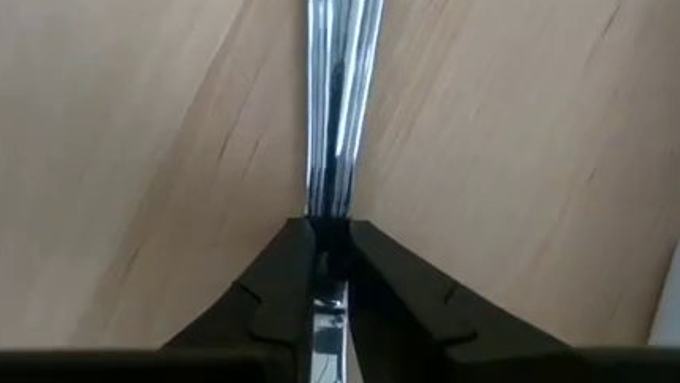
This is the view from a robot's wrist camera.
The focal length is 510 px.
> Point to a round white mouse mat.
No round white mouse mat visible.
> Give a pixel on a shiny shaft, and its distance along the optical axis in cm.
[339, 51], 10.8 centimetres
